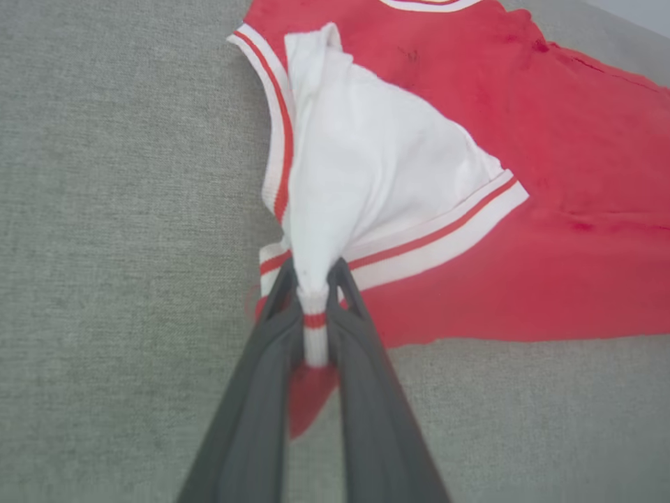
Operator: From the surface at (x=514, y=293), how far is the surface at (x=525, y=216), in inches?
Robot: Close to 1.9 inches.
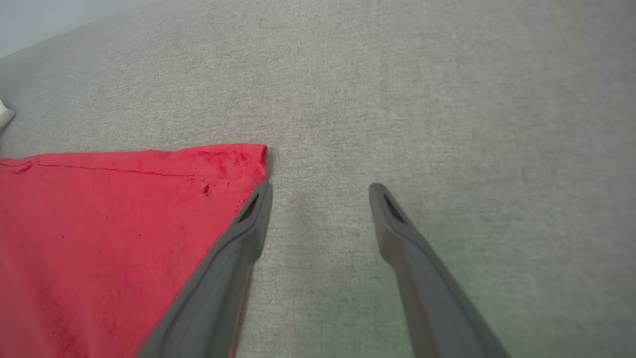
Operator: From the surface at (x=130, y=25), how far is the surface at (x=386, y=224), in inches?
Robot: Close to 13.1 inches.
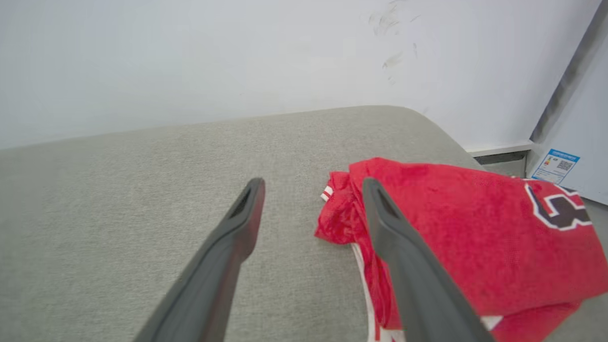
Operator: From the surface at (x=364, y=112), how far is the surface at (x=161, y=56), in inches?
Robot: Close to 17.4 inches.
